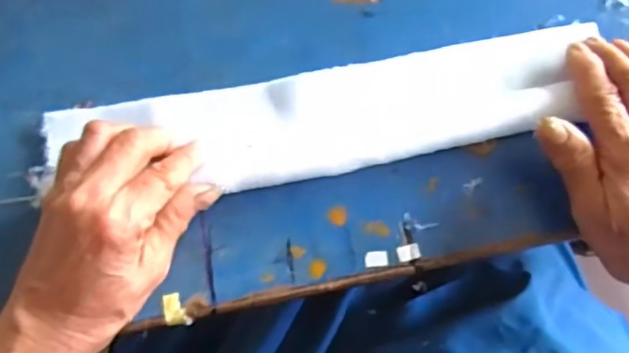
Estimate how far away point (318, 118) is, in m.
0.316
